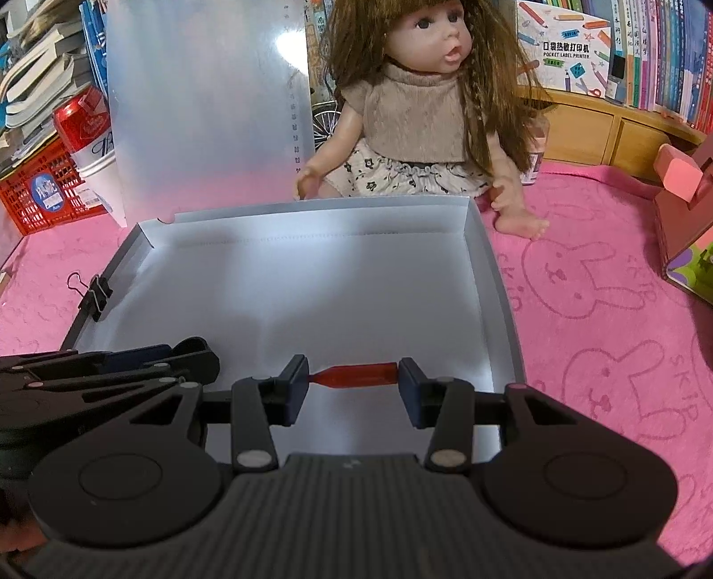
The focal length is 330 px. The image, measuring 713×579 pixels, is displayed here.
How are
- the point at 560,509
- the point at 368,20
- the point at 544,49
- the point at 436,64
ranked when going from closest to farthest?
the point at 560,509
the point at 368,20
the point at 436,64
the point at 544,49

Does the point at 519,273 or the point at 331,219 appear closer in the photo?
the point at 519,273

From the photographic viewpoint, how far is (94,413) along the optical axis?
72 millimetres

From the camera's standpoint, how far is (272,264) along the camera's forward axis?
246 mm

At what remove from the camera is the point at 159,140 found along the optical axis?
27.9 centimetres

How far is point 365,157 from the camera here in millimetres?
289

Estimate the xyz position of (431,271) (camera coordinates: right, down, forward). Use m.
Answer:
(0.054, -0.008, 0.226)

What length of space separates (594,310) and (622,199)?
0.606 ft

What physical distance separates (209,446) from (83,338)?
15.5 cm

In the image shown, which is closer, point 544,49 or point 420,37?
point 420,37

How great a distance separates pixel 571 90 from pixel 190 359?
1.376 ft

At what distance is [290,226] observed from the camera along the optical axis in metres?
0.26

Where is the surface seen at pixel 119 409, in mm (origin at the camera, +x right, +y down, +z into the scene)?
(-75, 40, 81)

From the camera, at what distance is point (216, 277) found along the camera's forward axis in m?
0.24

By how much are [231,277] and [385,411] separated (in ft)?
0.50

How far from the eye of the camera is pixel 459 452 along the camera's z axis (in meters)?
0.06

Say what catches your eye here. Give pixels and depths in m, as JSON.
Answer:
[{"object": "doll", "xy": [424, 116], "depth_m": 0.237}]

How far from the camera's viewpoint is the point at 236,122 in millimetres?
276
